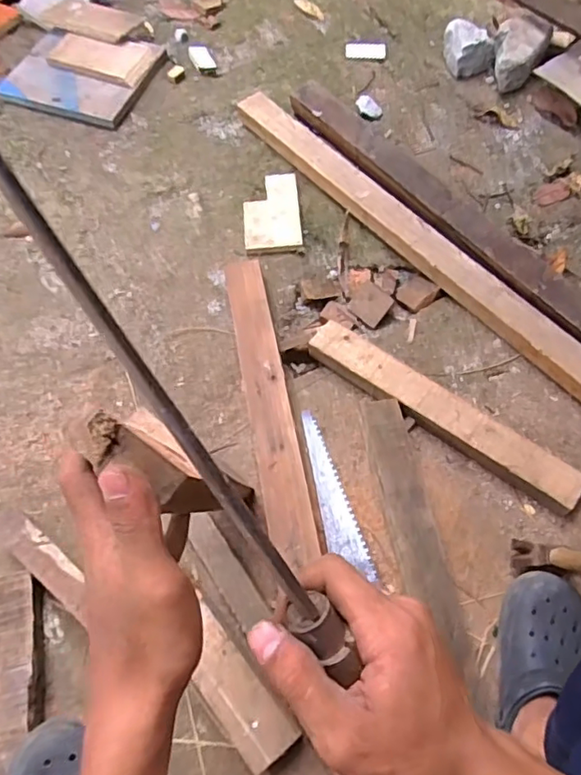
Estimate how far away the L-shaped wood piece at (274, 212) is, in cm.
105.8
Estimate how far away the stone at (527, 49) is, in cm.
122.7
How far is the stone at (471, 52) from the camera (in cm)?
122.2
